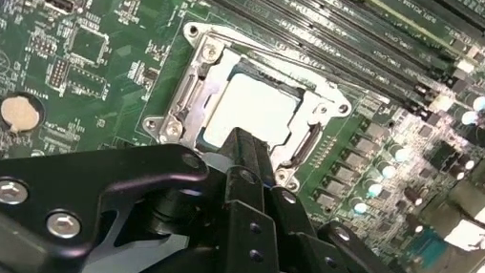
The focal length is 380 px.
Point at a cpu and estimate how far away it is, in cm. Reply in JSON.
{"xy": [253, 111], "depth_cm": 20.6}
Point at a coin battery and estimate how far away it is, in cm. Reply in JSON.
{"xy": [20, 113], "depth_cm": 20.3}
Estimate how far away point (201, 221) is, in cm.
11.4
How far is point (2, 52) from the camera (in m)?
0.194
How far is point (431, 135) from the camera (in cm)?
22.7
